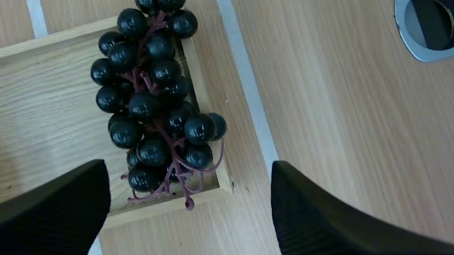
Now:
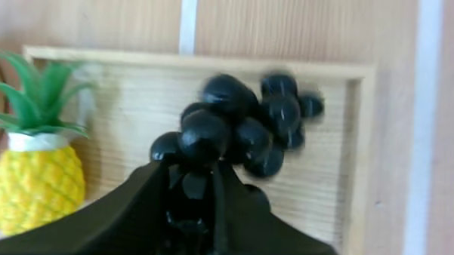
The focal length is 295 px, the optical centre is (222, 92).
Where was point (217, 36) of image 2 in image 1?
[65, 21]
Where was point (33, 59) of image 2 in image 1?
out of view
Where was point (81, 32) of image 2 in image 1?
out of view
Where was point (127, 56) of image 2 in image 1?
out of view
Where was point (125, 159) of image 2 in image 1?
[11, 151]
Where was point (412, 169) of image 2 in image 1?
[237, 66]
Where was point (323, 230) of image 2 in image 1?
hidden
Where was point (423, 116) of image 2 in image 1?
[231, 27]
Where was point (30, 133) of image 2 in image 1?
out of view
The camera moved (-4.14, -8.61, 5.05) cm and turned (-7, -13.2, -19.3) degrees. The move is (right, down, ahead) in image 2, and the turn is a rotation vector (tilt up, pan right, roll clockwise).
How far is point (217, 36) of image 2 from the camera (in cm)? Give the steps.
Match in image 1: (65, 21)
Lens distortion: small
With the camera's turn undone = (65, 21) rotated by (7, 13.2, 19.3) degrees = (174, -47)
Parallax in y = -47 - 36 = -83 px
Pixels from centre = -47 - 92 = -139 px
Depth = (focal length * move down - pixels from centre * move ahead) / parallax = (295 * (-8.61) - (-139) * 5.05) / (-83) = (-2539.95 - (-701.95)) / (-83) = -1838 / (-83) = 22.1 cm
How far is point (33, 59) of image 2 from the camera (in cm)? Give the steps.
Match in image 1: out of view, so can't triangulate
Depth: about 23.6 cm
